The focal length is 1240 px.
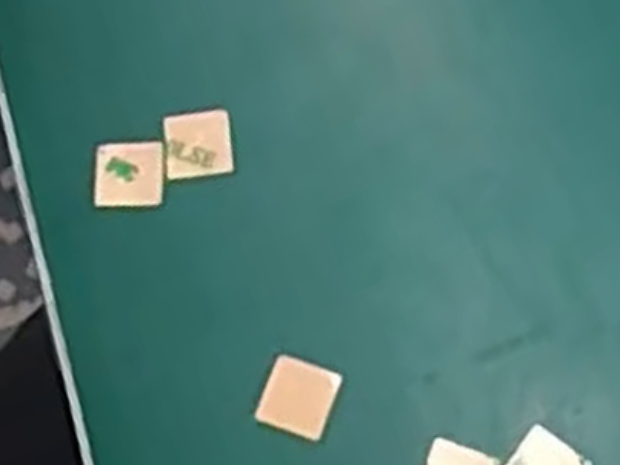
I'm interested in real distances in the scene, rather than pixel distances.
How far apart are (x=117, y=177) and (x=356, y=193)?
0.181ft

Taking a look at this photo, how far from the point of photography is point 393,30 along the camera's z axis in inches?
11.89

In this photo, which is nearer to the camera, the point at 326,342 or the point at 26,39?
the point at 326,342

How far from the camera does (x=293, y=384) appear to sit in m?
0.278

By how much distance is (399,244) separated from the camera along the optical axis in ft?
0.942

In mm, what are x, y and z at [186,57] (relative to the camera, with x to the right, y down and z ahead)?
(-29, -42, 302)

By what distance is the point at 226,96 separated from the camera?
301 millimetres

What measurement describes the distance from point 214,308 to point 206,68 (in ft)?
0.192

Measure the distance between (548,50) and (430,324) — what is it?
7.3 cm

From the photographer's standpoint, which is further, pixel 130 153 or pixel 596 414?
pixel 130 153

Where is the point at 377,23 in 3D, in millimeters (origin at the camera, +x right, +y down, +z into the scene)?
(17, -51, 303)

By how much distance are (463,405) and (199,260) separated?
7.0 centimetres

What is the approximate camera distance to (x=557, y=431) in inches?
10.52

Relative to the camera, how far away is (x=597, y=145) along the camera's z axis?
28.7 centimetres

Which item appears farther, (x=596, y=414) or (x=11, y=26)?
(x=11, y=26)

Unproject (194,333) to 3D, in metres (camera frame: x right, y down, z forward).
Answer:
(-0.026, 0.023, 0.286)

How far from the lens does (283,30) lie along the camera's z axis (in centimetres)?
30.6

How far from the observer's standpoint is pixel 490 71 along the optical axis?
29.3 cm

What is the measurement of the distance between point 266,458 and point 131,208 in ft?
0.217

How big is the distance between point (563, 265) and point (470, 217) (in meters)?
0.025

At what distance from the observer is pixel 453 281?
283mm
